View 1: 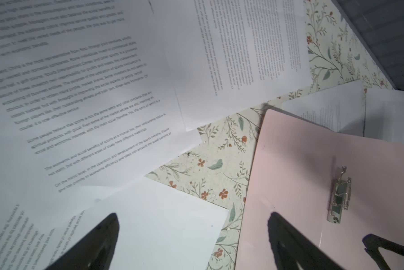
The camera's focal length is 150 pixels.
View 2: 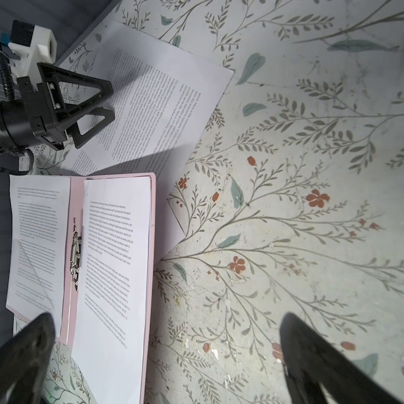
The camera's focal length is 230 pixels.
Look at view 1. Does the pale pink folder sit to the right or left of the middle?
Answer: right
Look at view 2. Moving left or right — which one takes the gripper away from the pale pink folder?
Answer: right
